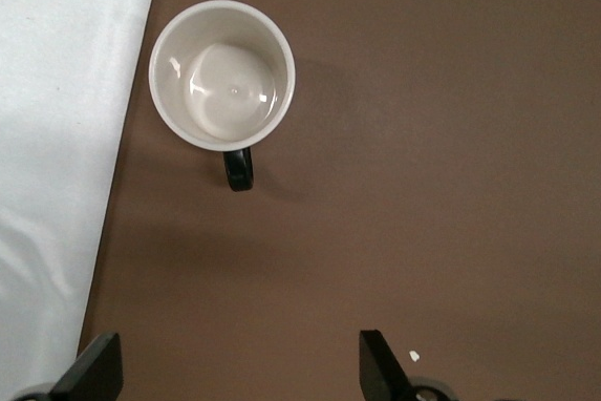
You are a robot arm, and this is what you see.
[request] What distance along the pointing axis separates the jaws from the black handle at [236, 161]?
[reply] Depth-wise, along the approach, the black handle at [236, 161] lies in front of the fingers by 14.1 centimeters.
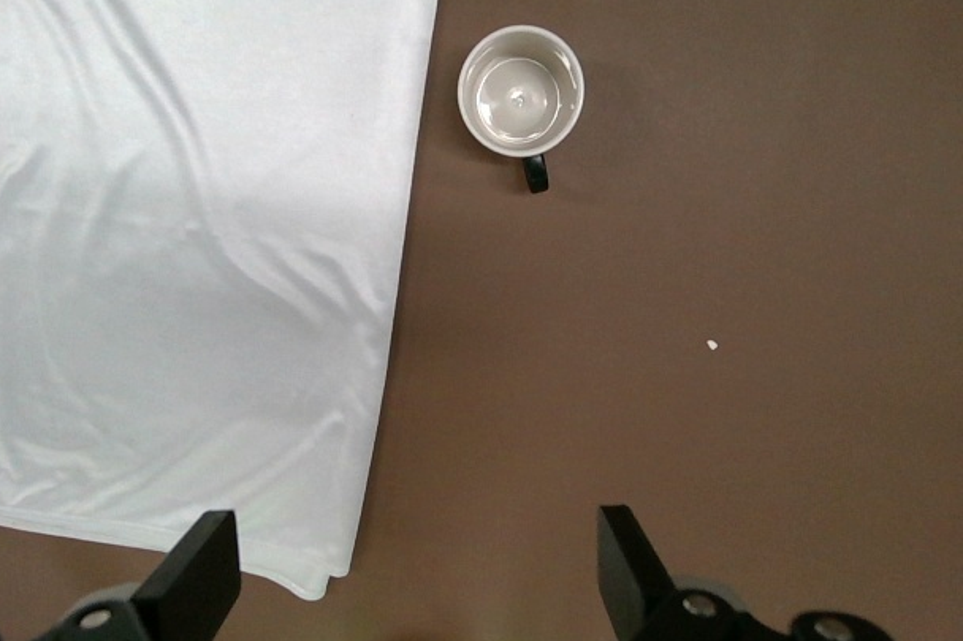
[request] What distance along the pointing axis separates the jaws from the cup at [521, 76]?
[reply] Depth-wise, along the approach, the cup at [521, 76] lies in front of the fingers by 39.4 centimeters.
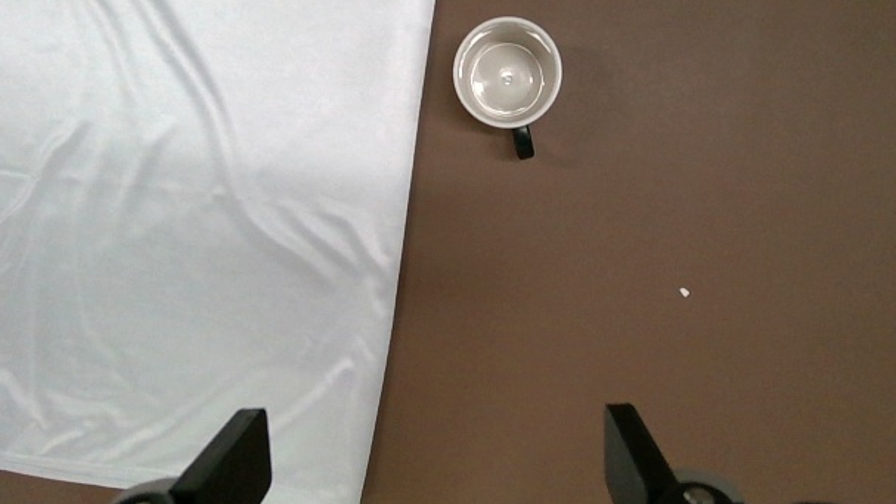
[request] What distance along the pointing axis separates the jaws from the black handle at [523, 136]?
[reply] Depth-wise, along the approach, the black handle at [523, 136] lies in front of the fingers by 41.8 centimeters.
